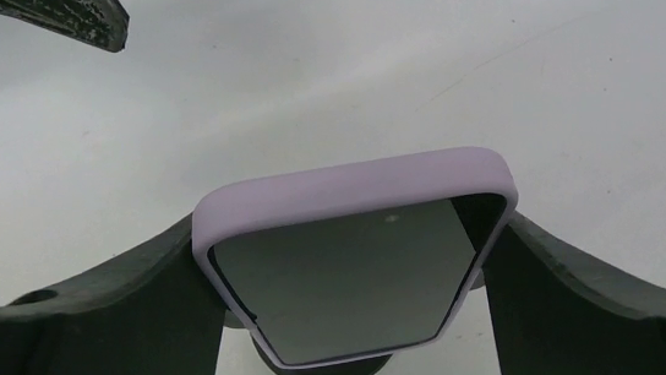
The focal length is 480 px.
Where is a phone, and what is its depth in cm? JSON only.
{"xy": [344, 264], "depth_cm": 11.6}
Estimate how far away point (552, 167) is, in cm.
41.3
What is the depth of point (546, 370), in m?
0.092
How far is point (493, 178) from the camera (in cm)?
9.9
